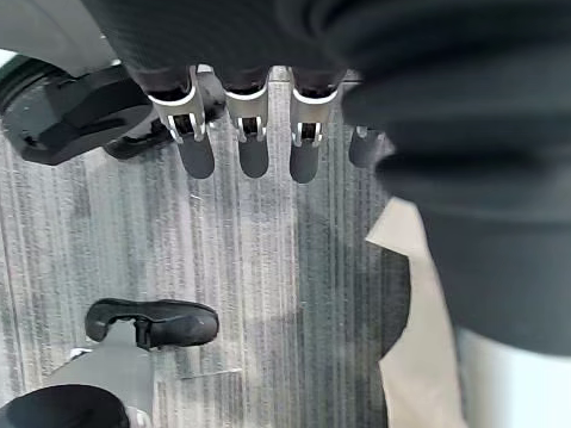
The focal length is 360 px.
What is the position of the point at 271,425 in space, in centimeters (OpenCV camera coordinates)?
(-2.6, 36.6, 63.1)

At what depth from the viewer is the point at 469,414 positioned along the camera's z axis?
2.82 inches

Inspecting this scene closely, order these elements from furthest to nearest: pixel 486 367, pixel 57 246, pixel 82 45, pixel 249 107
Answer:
pixel 57 246 > pixel 82 45 > pixel 249 107 > pixel 486 367

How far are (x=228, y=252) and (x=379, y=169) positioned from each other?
0.523 m

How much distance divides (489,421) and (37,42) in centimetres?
22.0

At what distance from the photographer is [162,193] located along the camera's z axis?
549 mm

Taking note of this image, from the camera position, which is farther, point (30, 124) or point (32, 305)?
point (32, 305)

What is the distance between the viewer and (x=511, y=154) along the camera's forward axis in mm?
54

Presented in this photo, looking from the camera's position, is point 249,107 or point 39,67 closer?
point 249,107

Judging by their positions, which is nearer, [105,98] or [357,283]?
[105,98]

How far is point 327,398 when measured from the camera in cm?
64.4

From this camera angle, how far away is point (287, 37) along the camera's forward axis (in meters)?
0.074

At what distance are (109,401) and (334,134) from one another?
0.469 m

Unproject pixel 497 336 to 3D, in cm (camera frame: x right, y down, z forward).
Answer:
(3.5, 2.0, 6.3)

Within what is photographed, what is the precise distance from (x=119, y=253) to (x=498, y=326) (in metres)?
0.570

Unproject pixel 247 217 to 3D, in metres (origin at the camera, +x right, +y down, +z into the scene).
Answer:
(-0.062, 0.006, 0.577)

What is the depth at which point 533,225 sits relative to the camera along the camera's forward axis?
5.4 cm

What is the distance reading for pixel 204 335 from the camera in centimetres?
56.6

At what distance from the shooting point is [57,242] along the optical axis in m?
0.531

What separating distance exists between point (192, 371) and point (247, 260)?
20.6cm

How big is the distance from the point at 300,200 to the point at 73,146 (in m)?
0.388

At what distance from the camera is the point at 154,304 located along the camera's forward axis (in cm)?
55.4

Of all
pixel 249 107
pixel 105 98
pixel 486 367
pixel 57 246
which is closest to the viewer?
pixel 486 367
